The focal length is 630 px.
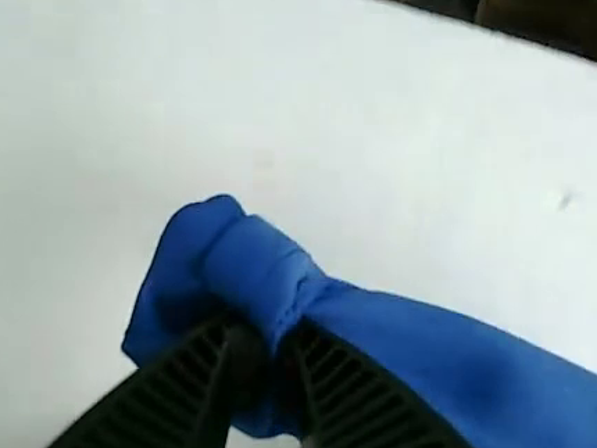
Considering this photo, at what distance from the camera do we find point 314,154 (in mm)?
447

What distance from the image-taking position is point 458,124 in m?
0.45

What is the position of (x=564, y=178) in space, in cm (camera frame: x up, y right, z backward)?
(3.1, 18.1, -43.0)

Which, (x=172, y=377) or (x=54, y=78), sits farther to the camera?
(x=54, y=78)

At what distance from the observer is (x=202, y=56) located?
1.615 ft

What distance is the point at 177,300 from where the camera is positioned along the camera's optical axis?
0.14 metres

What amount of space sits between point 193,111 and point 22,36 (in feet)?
0.53

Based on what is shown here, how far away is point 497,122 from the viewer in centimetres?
45.3

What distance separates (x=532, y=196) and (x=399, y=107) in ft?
0.37

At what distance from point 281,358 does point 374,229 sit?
297 mm

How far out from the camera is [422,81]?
473 mm

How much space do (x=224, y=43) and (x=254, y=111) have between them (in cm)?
7.1

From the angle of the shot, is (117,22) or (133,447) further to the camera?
(117,22)

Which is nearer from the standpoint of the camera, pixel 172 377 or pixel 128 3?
pixel 172 377

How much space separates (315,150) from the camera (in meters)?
0.45

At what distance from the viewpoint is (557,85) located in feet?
1.53

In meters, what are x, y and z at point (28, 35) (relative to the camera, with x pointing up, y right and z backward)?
(0.151, -0.216, -0.507)

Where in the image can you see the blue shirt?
(271, 278)
